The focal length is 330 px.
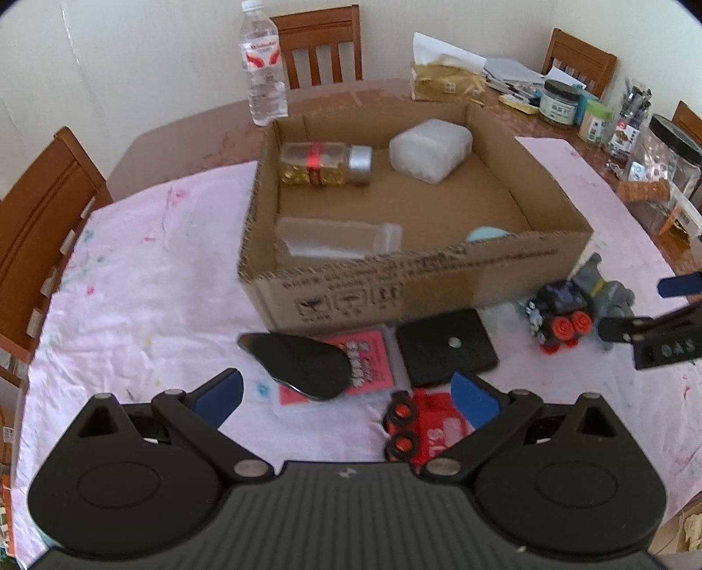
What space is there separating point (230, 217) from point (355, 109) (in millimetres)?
189

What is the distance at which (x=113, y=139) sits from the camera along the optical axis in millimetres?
1048

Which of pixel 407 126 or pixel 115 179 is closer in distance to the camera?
pixel 407 126

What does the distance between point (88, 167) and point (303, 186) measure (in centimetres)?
46.3

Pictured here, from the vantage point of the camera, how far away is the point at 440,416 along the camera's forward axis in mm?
178

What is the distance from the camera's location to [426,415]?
0.18m

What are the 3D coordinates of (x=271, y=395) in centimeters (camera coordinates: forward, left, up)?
(22.1, 5.4, -7.1)

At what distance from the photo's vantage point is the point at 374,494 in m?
0.05

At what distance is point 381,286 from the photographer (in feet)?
0.67

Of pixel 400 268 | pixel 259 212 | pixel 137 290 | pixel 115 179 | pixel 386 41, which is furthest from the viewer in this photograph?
pixel 386 41

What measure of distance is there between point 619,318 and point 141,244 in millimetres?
463

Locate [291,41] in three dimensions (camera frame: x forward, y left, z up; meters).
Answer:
(0.900, 0.200, 0.906)

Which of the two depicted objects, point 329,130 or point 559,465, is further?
point 329,130

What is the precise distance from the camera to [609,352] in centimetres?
21.1

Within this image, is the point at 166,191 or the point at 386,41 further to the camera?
the point at 386,41

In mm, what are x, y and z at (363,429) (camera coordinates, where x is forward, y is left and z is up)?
(203, -10, -88)

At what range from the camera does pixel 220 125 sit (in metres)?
0.51

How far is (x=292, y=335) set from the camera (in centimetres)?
22.4

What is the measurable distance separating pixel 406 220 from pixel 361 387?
6.37 inches

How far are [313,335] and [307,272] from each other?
0.07 m

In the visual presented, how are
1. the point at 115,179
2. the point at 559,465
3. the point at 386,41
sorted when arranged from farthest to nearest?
1. the point at 386,41
2. the point at 115,179
3. the point at 559,465

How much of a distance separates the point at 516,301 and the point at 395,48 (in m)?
1.26

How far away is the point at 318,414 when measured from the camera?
21.1cm
